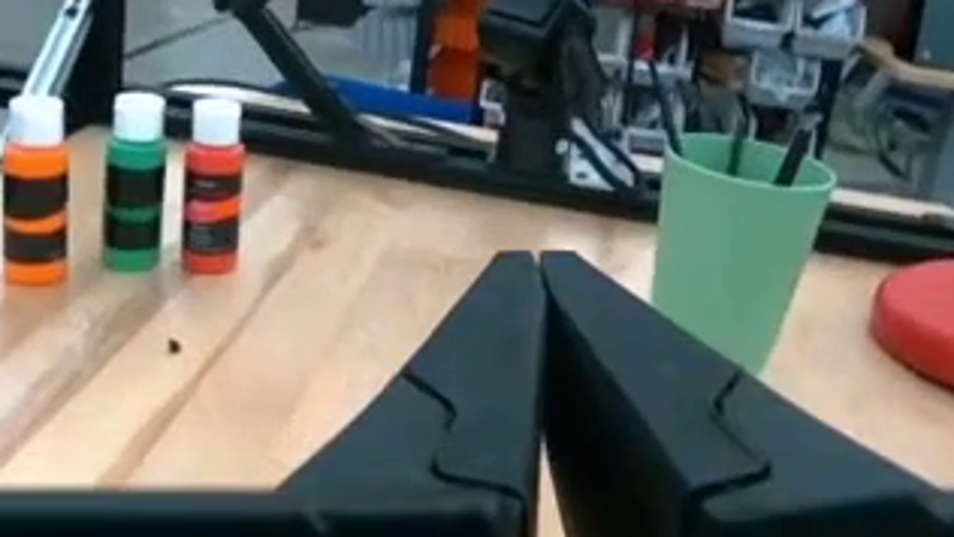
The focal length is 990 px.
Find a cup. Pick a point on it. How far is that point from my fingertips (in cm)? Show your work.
Where the fingertips would meet: pixel (530, 293), depth ≈ 10.9 cm
Cup: pixel (738, 221), depth ≈ 47.9 cm
Ahead = object depth - fingertip depth = 47.9 - 10.9 = 37.0 cm
Right of the fingertips ≈ 13.7 cm
Down from the fingertips ≈ 2.8 cm
Distance = √(ahead² + right² + down²) = √(37.0² + 13.7² + 2.8²) = 39.6 cm
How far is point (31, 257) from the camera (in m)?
0.529
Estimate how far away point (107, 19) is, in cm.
78.4
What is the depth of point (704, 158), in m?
0.536
